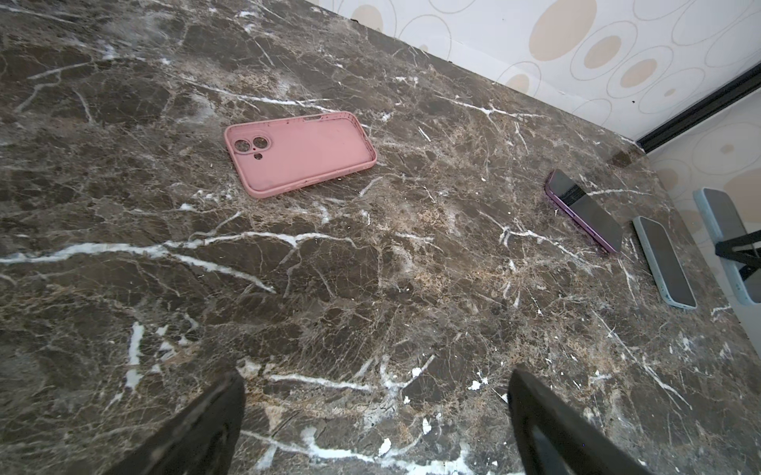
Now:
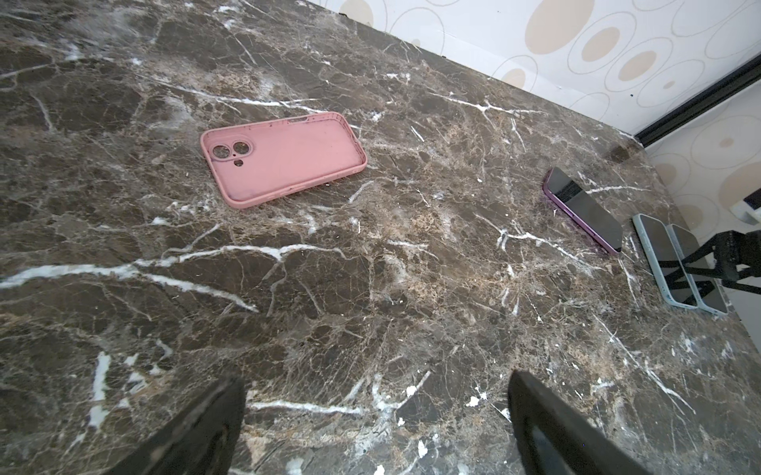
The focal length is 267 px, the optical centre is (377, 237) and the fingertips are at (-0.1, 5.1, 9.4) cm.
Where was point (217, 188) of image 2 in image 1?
[238, 179]
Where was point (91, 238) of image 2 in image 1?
[126, 220]
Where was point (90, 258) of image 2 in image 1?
[125, 238]
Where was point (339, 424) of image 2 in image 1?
[349, 399]
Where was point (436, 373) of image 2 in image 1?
[440, 357]
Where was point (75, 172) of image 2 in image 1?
[112, 161]
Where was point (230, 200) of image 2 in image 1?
[250, 190]
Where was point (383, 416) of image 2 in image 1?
[390, 394]
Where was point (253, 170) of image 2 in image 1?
[271, 163]
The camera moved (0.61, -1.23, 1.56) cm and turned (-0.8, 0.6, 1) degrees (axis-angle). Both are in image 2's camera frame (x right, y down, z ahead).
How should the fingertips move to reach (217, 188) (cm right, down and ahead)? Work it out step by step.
In image 1: (238, 179)
Lens distortion: small
With the camera's turn undone = (238, 179) rotated by (0.8, -0.6, -1) degrees = (233, 177)
Disparity in x = 233 − 217 = 16 px
Pixels from centre = 233 − 377 = -144 px
Depth = (focal length × move right − pixels from centre × move ahead) ÷ disparity = (267 × 0.61 − (-144) × 1.56) ÷ 16 = (162.87 − (-224.64)) ÷ 16 = 387.51 ÷ 16 = 24.2 cm
Right of the camera ≈ -14.5 cm
Down from the camera ≈ -4.1 cm
From the fingertips = (right, down, depth) − fingertips = (-14.5, -4.1, 24.2) − (-0.1, 5.1, 9.4) = (-14.4, -9.2, 14.8) cm
Is that point where the fingertips would close? no
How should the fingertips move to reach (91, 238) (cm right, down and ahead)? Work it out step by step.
In image 1: (126, 220)
Lens distortion: small
With the camera's turn undone = (126, 220) rotated by (0.8, -0.6, -1) degrees = (120, 221)
Disparity in x = 120 − 91 = 29 px
Pixels from centre = 120 − 377 = -257 px
Depth = (focal length × move right − pixels from centre × move ahead) ÷ disparity = (267 × 0.61 − (-257) × 1.56) ÷ 29 = (162.87 − (-400.92)) ÷ 29 = 563.79 ÷ 29 = 19.4 cm
Right of the camera = (x − centre x) × depth ÷ focal length = (91 − 377) × 19.4 ÷ 267 = -20.8 cm
Down from the camera = (y − centre y) × depth ÷ focal length = (238 − 237) × 19.4 ÷ 267 = 0.1 cm
From the fingertips = (right, down, depth) − fingertips = (-20.8, 0.1, 19.4) − (-0.1, 5.1, 9.4) = (-20.7, -5.0, 10.0) cm
Is that point where the fingertips would close? no
